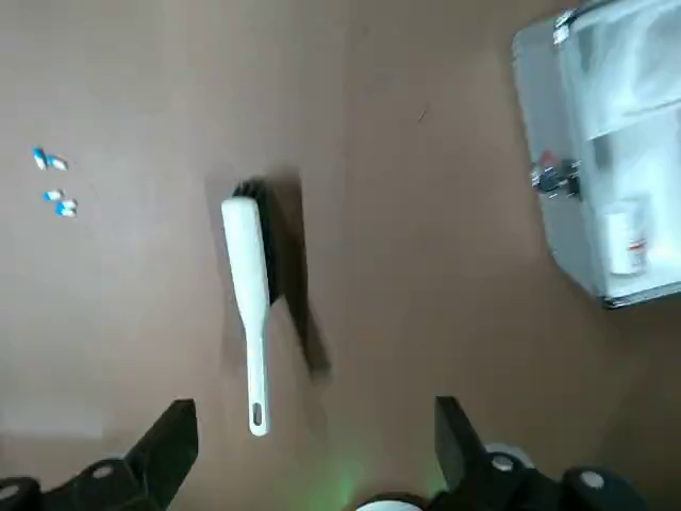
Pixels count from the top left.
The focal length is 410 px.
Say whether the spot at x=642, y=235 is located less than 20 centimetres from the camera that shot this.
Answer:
No.
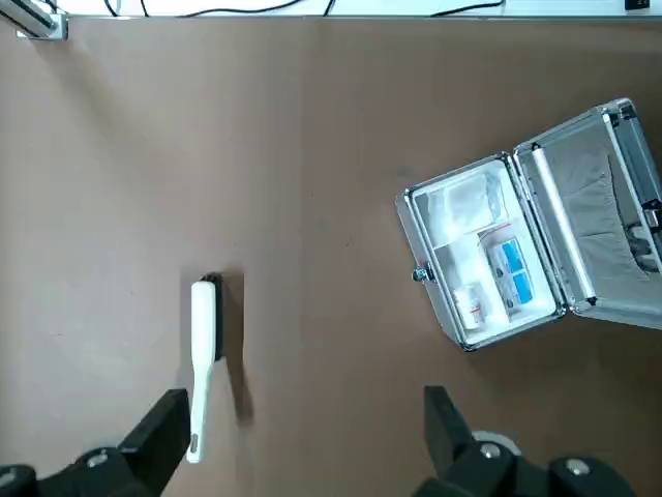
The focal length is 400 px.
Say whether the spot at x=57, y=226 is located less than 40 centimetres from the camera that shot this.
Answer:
No.
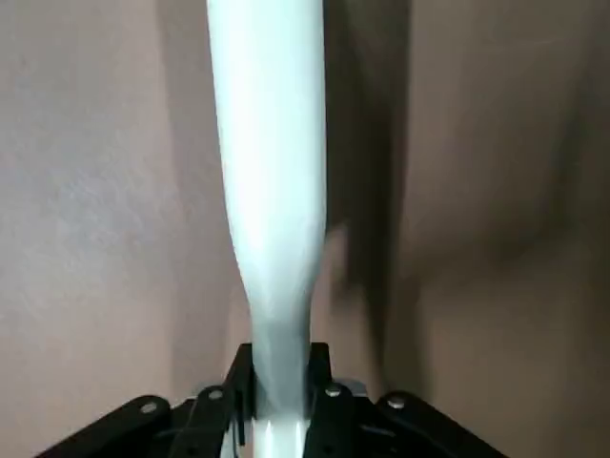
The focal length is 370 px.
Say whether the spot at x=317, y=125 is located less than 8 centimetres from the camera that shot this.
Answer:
No.
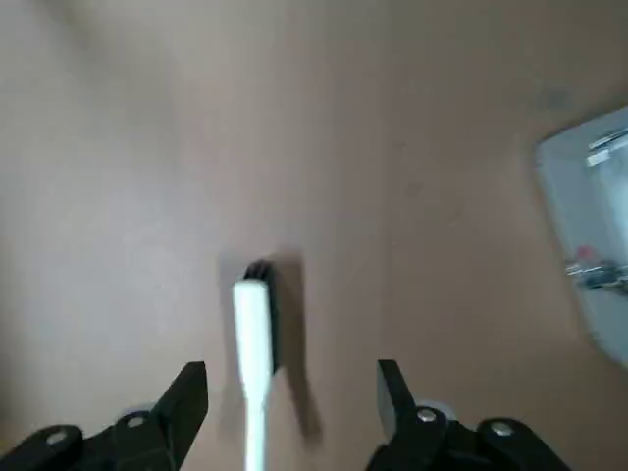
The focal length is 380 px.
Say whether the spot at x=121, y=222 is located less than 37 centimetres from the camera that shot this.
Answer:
No.
